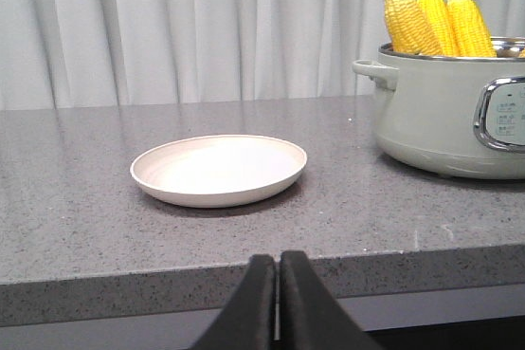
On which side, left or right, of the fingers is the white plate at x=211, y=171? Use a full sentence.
The white plate at x=211, y=171 is positioned to the gripper's left.
